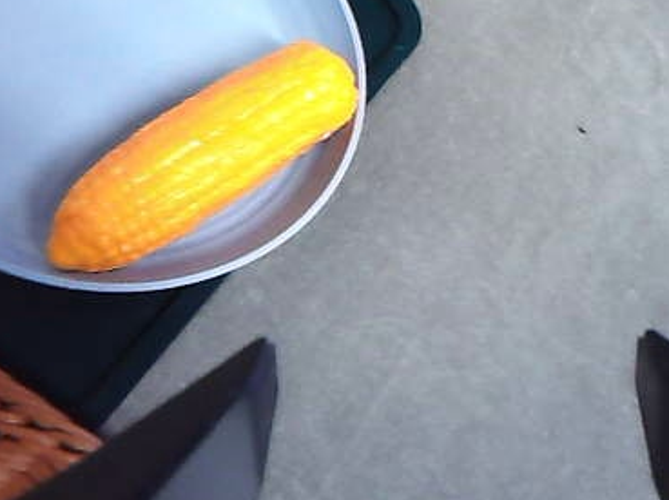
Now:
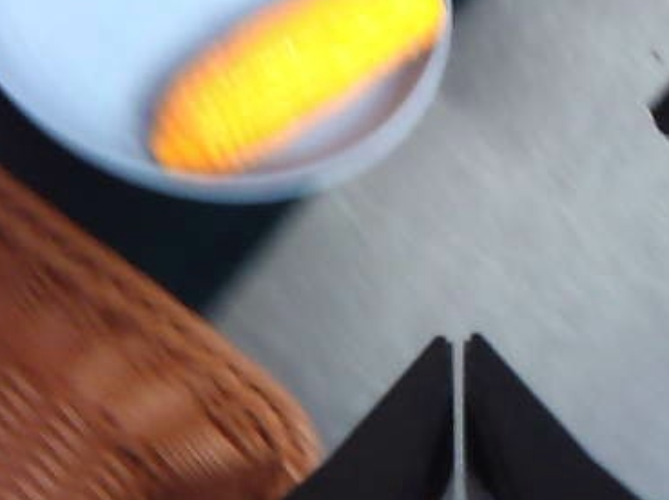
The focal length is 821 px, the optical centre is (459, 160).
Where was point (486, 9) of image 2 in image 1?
[408, 90]
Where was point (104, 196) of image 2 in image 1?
[2, 300]
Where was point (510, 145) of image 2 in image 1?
[431, 226]
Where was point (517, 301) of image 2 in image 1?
[440, 387]
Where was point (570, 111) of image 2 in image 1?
[493, 189]
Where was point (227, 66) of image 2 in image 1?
[129, 163]
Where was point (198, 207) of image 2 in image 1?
[102, 306]
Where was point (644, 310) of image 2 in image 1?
[572, 389]
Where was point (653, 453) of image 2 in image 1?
out of view
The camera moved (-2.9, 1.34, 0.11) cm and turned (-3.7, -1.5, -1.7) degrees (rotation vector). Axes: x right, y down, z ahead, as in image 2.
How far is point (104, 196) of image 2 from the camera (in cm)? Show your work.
In image 1: (2, 300)
Lens distortion: small
Corrected for the turn = (2, 300) rotated by (3.7, 1.5, 1.7) degrees = (30, 231)
Parallax in x = 30 − 104 = -74 px
Pixels from centre = 30 − 459 = -429 px
Depth = (focal length × move right − pixels from centre × move ahead) / parallax = (821 × (-2.9) − (-429) × 0.11) / (-74) = (-2380.9 − (-47.19)) / (-74) = -2333.71 / (-74) = 31.5 cm
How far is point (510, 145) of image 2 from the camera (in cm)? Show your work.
In image 1: (431, 226)
Lens distortion: small
Corrected for the turn = (431, 226) rotated by (3.7, 1.5, 1.7) degrees = (451, 172)
Parallax in x = 451 − 510 = -59 px
Pixels from centre = 451 − 459 = -8 px
Depth = (focal length × move right − pixels from centre × move ahead) / parallax = (821 × (-2.9) − (-8) × 0.11) / (-59) = (-2380.9 − (-0.88)) / (-59) = -2380.02 / (-59) = 40.3 cm
